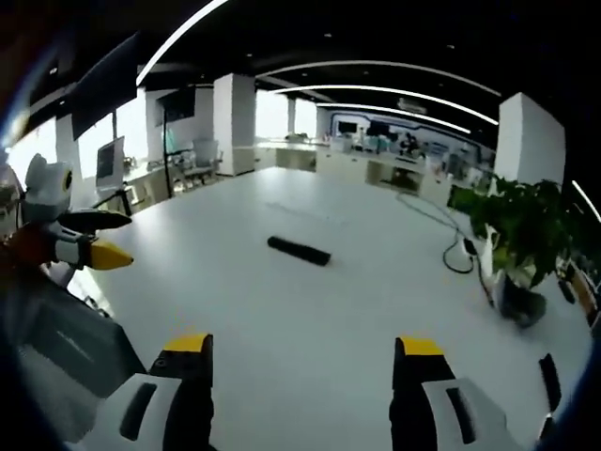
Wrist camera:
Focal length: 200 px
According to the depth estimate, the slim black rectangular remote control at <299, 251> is 1.4 feet from the camera.
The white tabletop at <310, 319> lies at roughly 1.0 feet from the camera.
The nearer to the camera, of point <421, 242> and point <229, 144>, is point <421, 242>.
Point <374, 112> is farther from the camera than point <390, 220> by 13.3 feet.
